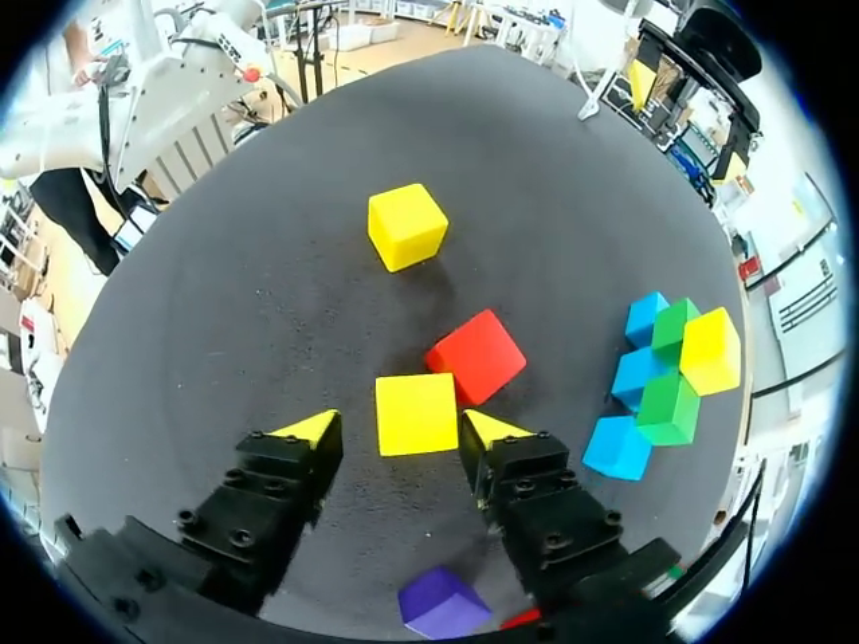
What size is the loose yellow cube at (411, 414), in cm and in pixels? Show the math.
True size ≈ 3.0 cm
Edge pixels: (375, 417), (457, 411)
Size in pixels = sqrt((457 - 375)^2 + (417 - 411)^2) = 82 px
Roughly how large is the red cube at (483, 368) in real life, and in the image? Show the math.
True size ≈ 2.9 cm
Edge pixels: (454, 331), (500, 389)
Size in pixels = sqrt((500 - 454)^2 + (389 - 331)^2) = 74 px
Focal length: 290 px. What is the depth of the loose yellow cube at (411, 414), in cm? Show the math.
Depth = focal length * true size / size in pixels = 290 * 3.0 / 82 = 10.6 cm
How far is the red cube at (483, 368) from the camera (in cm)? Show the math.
Depth = focal length * true size / size in pixels = 290 * 2.9 / 74 = 11.4 cm
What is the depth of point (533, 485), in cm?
6.8
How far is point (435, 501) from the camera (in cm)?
11.1
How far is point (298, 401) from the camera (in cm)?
12.1
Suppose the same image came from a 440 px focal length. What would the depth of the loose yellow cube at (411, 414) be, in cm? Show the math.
Depth = focal length * true size / size in pixels = 440 * 3.0 / 82 = 16.1 cm
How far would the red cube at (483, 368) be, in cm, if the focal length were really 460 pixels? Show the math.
Depth = focal length * true size / size in pixels = 460 * 2.9 / 74 = 18.0 cm
